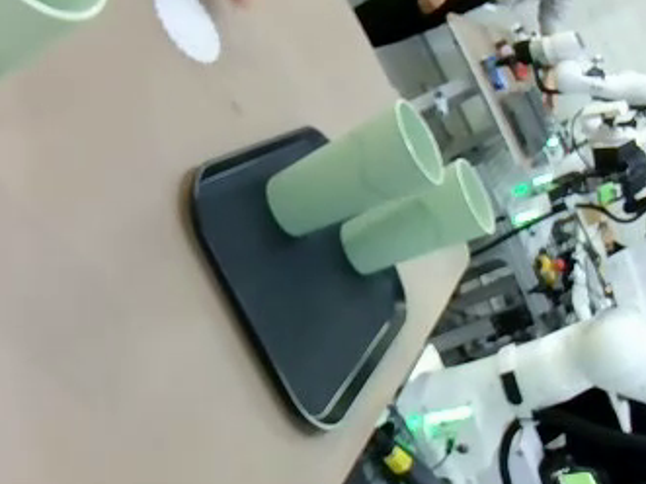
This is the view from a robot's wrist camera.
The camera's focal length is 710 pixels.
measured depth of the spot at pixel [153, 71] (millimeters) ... 619
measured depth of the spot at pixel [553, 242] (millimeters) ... 2764
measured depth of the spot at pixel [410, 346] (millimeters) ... 864
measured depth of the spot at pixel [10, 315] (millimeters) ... 391
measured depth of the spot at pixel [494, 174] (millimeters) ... 2790
